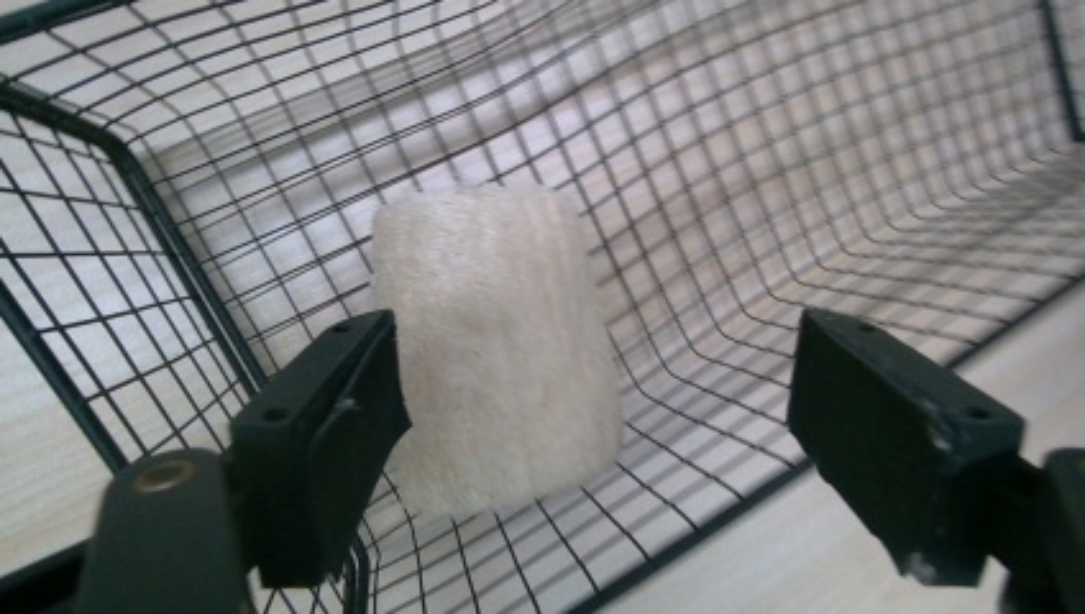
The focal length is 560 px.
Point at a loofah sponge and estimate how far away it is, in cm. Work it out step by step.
Location: (479, 259)
Edge pixels: (486, 187), (510, 506)
Size in pixels = sqrt((510 - 486)**2 + (506 - 187)**2) = 320 px
True size ~ 7.9 cm
Depth = focal length * true size / size in pixels = 560 * 7.9 / 320 = 13.8 cm
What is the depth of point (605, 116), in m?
0.194
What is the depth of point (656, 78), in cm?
19.8
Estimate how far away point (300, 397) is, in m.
0.069
